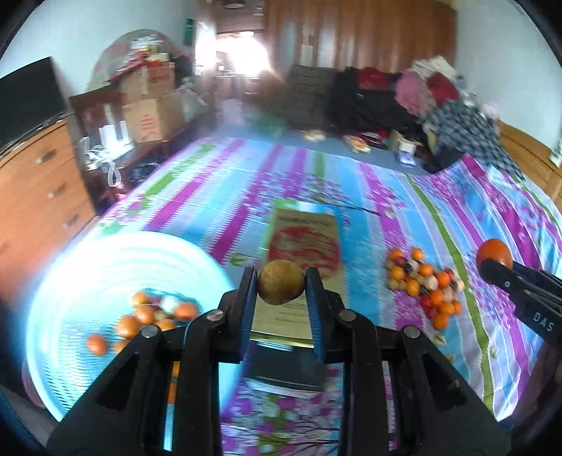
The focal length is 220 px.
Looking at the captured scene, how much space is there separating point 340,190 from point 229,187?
36.9 centimetres

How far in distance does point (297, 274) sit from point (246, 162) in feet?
2.491

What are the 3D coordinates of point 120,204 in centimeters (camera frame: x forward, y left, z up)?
(53.9, 48.3, 5.8)

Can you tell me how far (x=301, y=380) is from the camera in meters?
0.197

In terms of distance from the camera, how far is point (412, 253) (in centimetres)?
49.4

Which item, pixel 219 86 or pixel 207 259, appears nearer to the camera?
pixel 207 259

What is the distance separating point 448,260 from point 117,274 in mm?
816

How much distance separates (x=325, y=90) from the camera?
160.0 cm

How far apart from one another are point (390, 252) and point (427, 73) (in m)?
1.803

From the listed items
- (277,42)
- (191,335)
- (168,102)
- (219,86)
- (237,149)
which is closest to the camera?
(191,335)

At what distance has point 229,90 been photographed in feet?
6.801

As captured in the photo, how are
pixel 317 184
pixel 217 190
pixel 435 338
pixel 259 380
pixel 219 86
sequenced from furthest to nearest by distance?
pixel 219 86, pixel 317 184, pixel 217 190, pixel 435 338, pixel 259 380

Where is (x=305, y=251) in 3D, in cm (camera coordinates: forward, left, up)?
(32.2, -4.2, -4.2)

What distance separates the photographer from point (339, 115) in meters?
1.457

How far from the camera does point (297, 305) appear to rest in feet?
0.814

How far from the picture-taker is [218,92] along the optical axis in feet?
6.877

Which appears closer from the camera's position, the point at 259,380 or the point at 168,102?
the point at 259,380

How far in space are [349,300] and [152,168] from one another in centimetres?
135.9

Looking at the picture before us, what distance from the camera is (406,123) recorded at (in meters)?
1.259

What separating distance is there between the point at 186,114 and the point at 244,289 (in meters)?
1.955

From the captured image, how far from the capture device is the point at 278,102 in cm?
177.2

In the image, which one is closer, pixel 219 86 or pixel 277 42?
pixel 277 42

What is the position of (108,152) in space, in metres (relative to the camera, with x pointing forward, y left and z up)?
(1.001, 1.067, 0.452)
